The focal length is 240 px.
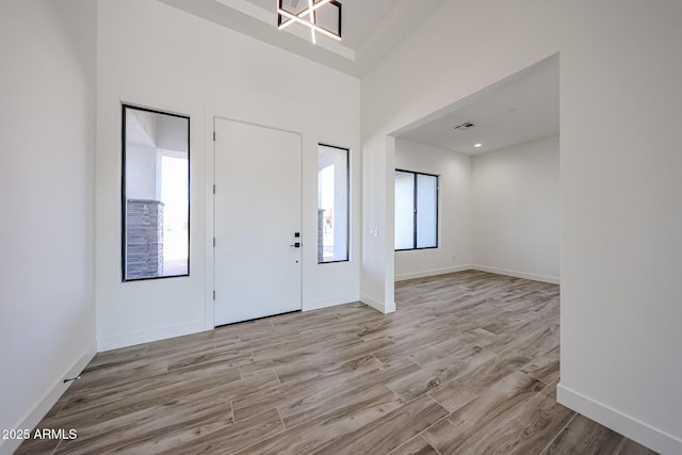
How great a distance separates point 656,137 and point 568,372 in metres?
1.53

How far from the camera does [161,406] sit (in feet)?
5.42

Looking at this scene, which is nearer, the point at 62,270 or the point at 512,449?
the point at 512,449

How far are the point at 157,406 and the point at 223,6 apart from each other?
3693 mm

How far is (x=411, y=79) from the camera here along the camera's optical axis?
2.86 meters

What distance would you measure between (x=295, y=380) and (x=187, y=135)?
278 cm

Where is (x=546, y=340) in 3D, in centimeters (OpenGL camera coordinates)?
(222, -122, -258)

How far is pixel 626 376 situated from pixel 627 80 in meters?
1.73

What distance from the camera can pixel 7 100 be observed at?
4.28 ft

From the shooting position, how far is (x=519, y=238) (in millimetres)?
5543

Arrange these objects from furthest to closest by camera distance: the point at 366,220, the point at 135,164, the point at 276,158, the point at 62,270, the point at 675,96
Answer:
the point at 366,220 > the point at 276,158 > the point at 135,164 > the point at 62,270 > the point at 675,96

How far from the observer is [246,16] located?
2.66 metres

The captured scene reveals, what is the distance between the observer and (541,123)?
432cm

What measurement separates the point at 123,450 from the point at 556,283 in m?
6.64

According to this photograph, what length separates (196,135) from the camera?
8.84 feet

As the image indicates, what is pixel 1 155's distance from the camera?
126 centimetres

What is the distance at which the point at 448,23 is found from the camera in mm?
2420

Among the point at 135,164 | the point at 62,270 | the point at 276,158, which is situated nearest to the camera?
the point at 62,270

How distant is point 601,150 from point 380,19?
2.69 metres

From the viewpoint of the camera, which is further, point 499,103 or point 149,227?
point 499,103

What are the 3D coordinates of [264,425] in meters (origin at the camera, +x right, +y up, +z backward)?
(-0.48, -1.24, -1.50)

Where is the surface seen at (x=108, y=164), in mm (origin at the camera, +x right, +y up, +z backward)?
(-2257, 609, -2316)

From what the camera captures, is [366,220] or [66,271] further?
[366,220]
